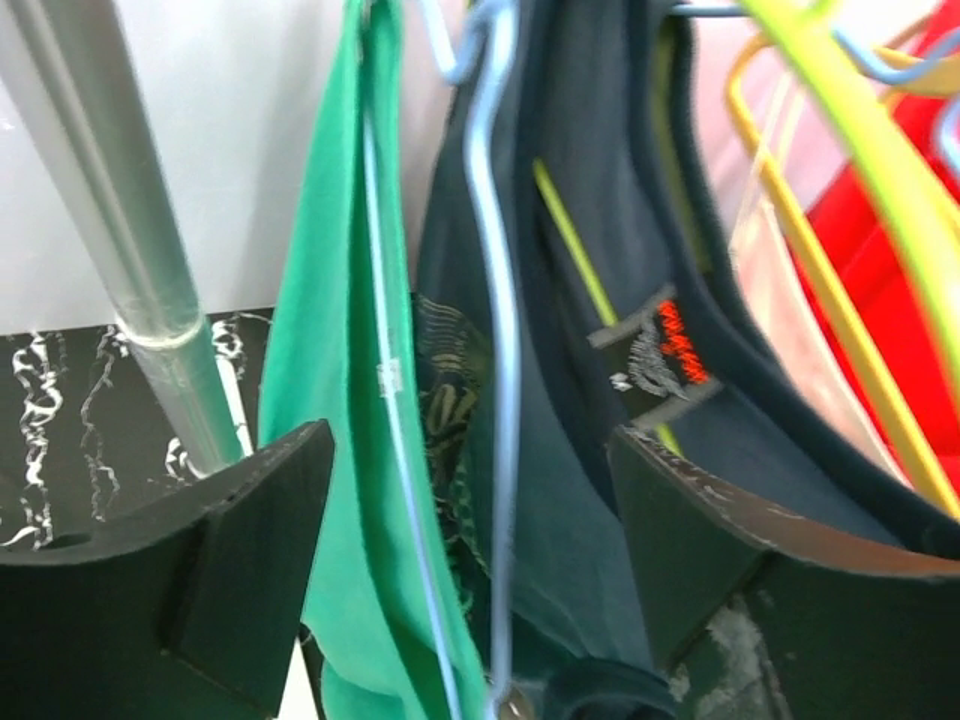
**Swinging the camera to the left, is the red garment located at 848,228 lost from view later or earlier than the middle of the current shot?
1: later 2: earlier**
2

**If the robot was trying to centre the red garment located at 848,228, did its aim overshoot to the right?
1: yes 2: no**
2

